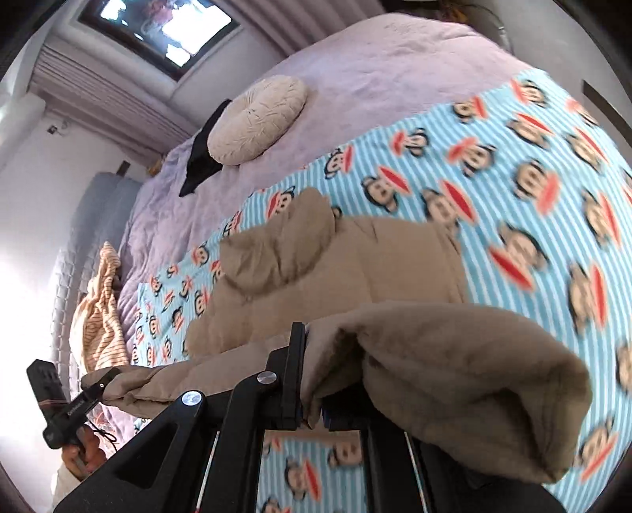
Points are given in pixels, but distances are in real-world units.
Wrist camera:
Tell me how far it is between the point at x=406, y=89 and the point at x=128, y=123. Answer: 2.065 m
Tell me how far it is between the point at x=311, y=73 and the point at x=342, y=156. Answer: 0.519 m
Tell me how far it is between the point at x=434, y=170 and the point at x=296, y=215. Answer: 0.228 m
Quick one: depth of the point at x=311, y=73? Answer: 0.653 m
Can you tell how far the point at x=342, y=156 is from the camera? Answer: 0.439 m
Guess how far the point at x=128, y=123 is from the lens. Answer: 1.290 m
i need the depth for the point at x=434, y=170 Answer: 0.316 m
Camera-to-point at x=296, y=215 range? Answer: 0.366 m
